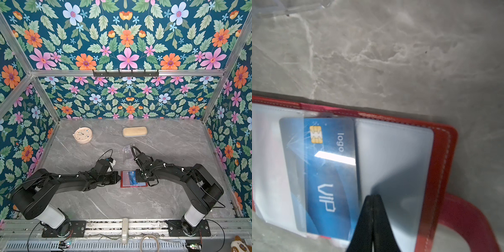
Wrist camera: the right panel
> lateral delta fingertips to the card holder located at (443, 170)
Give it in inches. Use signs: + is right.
1.7
